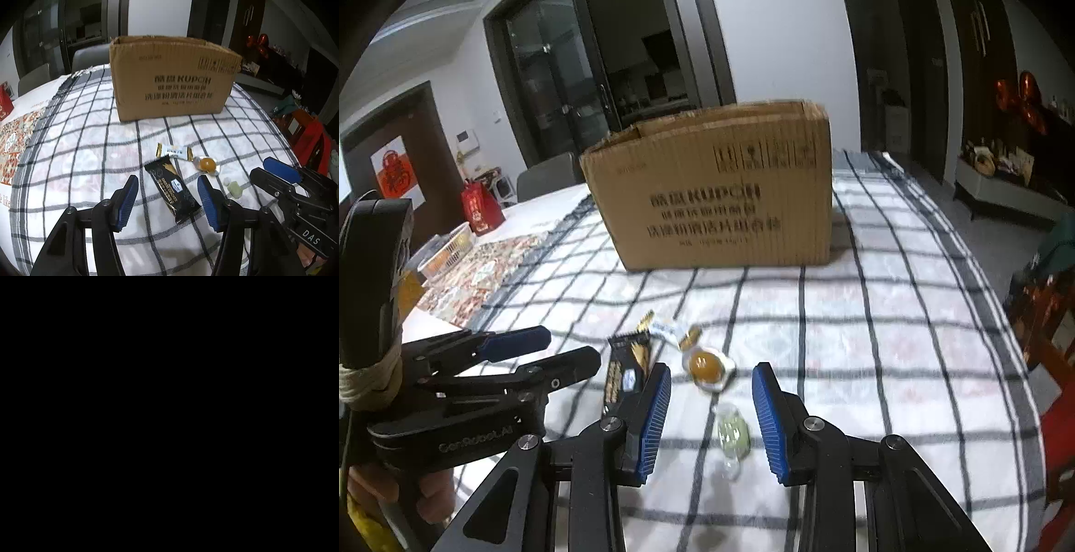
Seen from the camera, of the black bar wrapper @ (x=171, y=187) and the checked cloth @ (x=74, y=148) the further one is the checked cloth.
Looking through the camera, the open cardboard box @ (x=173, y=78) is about 19.5 cm away.
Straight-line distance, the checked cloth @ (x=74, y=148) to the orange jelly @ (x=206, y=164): 23.6 cm.
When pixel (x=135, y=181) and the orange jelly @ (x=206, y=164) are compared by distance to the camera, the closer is pixel (x=135, y=181).
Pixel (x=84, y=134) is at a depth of 22.1 cm.
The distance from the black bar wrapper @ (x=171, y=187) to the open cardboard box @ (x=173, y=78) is 16.8 cm.
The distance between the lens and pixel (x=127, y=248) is 11.7 cm.
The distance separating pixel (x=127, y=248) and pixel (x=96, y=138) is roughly 19.2 cm.
